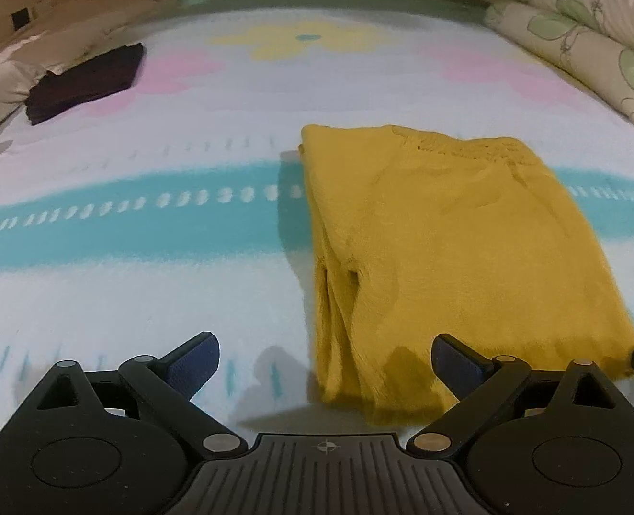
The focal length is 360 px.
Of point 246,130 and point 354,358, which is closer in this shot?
point 354,358

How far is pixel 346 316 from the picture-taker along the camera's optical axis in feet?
0.520

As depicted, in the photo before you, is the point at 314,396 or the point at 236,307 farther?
the point at 236,307

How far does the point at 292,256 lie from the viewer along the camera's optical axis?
20.9 cm

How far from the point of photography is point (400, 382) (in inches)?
5.58

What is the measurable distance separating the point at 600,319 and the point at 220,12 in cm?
96.6

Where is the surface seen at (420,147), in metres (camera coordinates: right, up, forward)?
(0.077, 0.082, 0.247)

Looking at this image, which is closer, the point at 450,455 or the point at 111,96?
the point at 450,455

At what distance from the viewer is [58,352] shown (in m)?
0.156

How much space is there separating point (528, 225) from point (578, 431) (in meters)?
0.179

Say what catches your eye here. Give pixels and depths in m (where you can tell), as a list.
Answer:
- dark folded cloth (86,80): 0.431 m
- bed sheet (139,224): 0.228 m
- rolled floral duvet (617,56)
- yellow knit garment (450,243): 0.187 m

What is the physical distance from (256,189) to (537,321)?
204 mm

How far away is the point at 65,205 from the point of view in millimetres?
243

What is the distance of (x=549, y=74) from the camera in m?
0.526

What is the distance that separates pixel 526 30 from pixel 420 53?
1.244ft

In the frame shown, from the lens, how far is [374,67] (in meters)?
0.450

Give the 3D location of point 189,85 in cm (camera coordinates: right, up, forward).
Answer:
(-16.8, 22.5, 40.5)

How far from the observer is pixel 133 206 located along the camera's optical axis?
0.790ft
